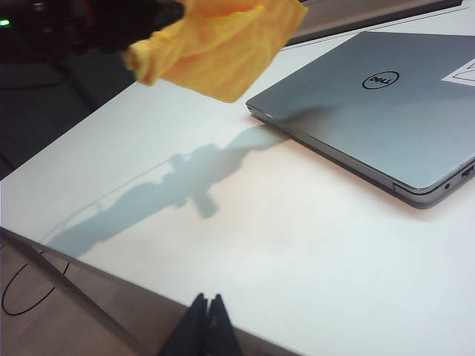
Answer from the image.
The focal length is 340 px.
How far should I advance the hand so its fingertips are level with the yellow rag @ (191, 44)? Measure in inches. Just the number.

10.2

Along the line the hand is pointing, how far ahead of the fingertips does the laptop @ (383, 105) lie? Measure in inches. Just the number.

10.8

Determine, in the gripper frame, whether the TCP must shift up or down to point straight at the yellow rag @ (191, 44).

up

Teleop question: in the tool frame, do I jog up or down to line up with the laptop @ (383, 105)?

down

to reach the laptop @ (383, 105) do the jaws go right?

Yes.

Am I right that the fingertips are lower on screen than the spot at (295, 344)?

No.

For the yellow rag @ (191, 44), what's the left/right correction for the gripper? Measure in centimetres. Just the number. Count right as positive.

-4.2

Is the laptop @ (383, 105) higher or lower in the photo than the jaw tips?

Higher.

